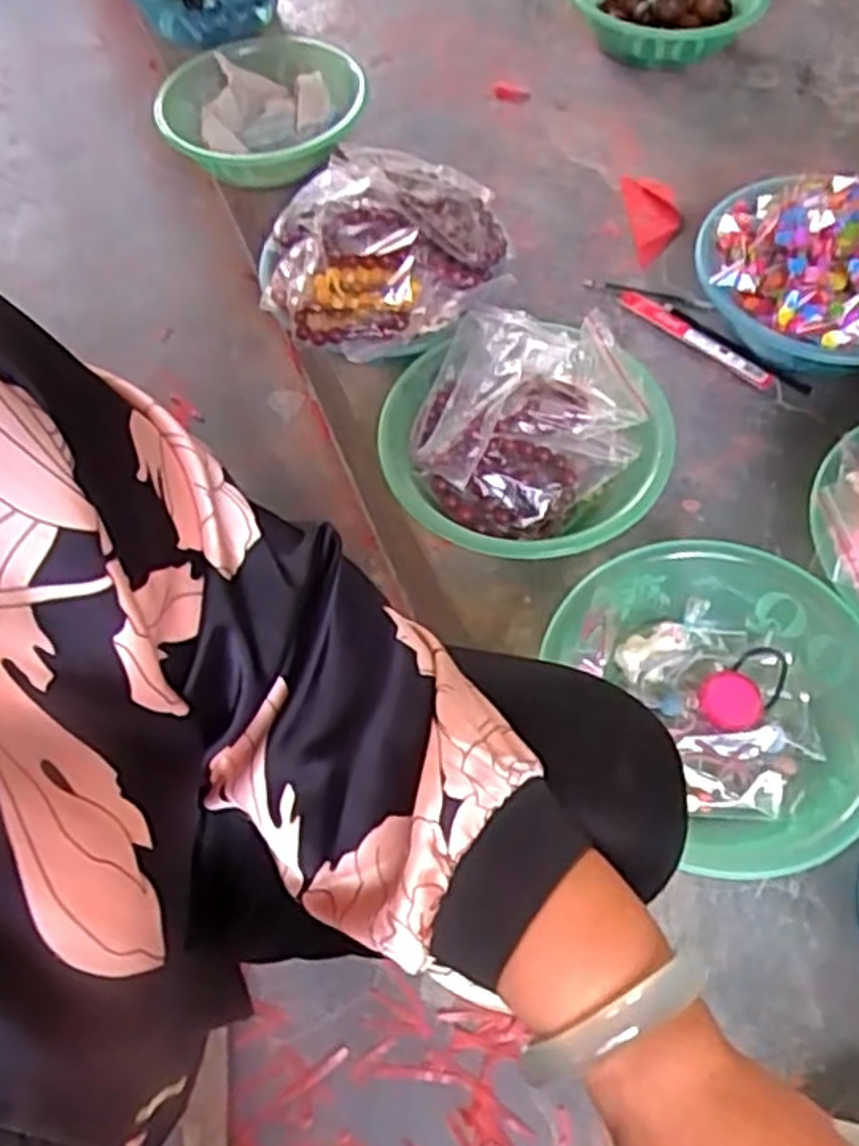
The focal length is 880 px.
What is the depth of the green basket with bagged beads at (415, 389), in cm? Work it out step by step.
Edge pixels: (376, 448), (675, 448)
Actual size across the view: about 25.2 cm
Apparent size = 675 - 376 = 299 px
Depth = focal length * actual size / apparent size = 880 * 25.2 / 299 = 74.2 cm
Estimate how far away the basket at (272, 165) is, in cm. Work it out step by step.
Edge pixels: (152, 106), (364, 106)
Actual size across the view: about 24.5 cm
Apparent size = 364 - 152 = 212 px
Depth = focal length * actual size / apparent size = 880 * 24.5 / 212 = 101.7 cm
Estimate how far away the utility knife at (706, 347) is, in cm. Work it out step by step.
Edge pixels: (619, 292), (775, 386)
Actual size across the view: about 17.8 cm
Apparent size = sqrt((775 - 619)^2 + (386 - 292)^2) = 182 px
Depth = focal length * actual size / apparent size = 880 * 17.8 / 182 = 86.1 cm
